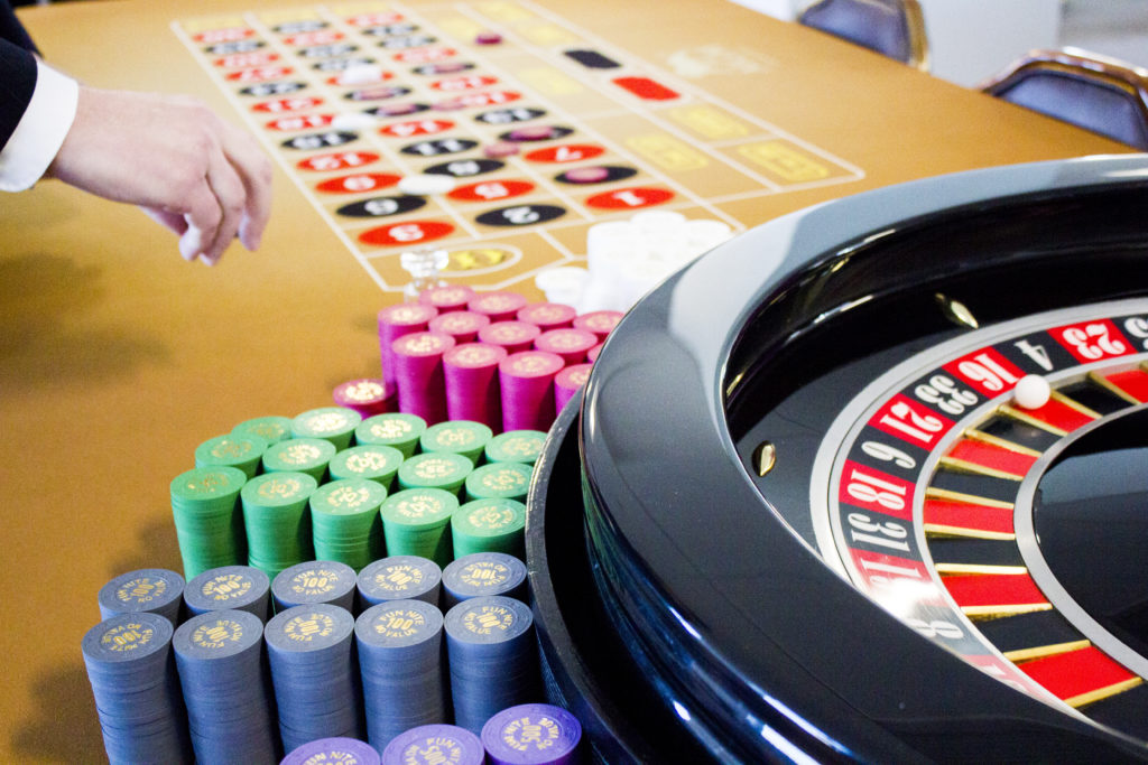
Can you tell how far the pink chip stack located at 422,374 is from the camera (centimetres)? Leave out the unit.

109.7

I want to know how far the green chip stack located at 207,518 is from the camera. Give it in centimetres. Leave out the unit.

95.5

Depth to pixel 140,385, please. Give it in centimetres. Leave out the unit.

117.8

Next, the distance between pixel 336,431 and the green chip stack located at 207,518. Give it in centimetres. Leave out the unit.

10.7

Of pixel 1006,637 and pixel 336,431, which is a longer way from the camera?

pixel 336,431

